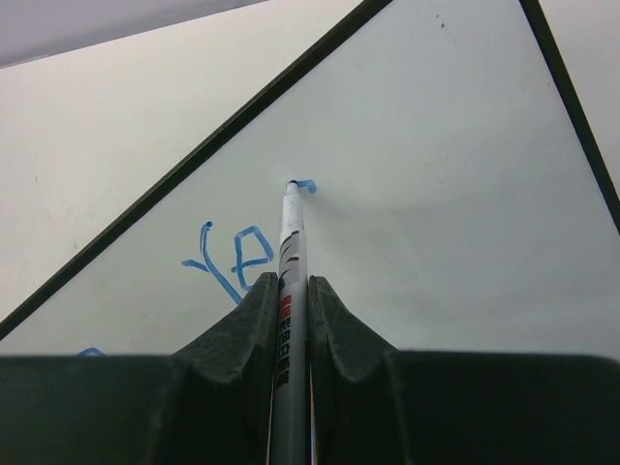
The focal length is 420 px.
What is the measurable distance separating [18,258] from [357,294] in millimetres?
562

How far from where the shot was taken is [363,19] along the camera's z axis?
14.5 centimetres

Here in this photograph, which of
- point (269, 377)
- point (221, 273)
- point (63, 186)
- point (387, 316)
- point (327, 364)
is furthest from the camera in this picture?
point (63, 186)

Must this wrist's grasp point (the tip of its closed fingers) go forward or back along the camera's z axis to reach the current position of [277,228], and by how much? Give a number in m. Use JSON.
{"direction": "forward", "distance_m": 0.037}

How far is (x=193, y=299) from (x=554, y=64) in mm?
182

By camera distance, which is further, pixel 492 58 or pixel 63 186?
pixel 63 186

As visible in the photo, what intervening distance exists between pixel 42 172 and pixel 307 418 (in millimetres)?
627

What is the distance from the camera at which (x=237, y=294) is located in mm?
203

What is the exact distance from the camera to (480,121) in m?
0.170

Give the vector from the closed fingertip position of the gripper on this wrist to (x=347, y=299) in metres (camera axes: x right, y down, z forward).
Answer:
(0.025, 0.016, 0.064)

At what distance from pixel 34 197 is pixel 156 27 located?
290 millimetres

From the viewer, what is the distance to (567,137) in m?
0.178

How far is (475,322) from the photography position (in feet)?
0.770

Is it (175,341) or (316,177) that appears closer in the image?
(316,177)

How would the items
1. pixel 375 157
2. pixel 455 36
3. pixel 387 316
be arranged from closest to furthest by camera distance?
pixel 455 36, pixel 375 157, pixel 387 316

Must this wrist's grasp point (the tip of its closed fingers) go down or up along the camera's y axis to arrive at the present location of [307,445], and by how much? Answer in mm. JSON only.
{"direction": "down", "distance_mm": 25}

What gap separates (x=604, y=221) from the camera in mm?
206

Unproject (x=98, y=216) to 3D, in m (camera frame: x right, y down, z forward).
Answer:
(-0.268, -0.020, 0.524)

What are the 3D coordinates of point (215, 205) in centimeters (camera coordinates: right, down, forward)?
(-4.0, -1.1, 17.6)

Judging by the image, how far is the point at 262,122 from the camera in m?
0.160

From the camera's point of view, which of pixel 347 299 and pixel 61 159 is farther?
pixel 61 159

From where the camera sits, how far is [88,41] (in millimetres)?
574

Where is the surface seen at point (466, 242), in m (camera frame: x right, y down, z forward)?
(0.075, 0.005, 0.203)

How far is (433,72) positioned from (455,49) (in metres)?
0.011

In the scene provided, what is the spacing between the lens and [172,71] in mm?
509

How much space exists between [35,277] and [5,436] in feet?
2.079

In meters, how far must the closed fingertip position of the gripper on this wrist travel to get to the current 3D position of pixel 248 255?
0.048
